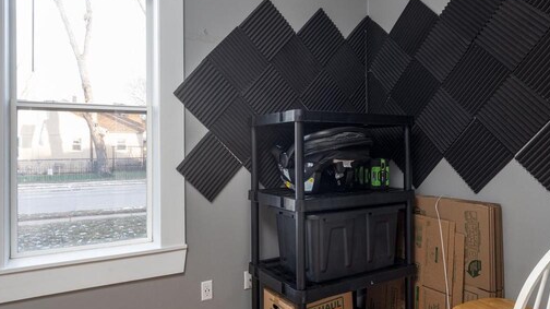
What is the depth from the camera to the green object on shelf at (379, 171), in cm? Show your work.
Opposite edges: (379, 158), (379, 187)
True size parallel to the image plane ~ 17.3 cm
Apparent size = 187 - 158 = 29 px
Focal length ~ 370 px
Distance = focal length * true size / apparent size = 370 * 17.3 / 29 = 220.7 cm
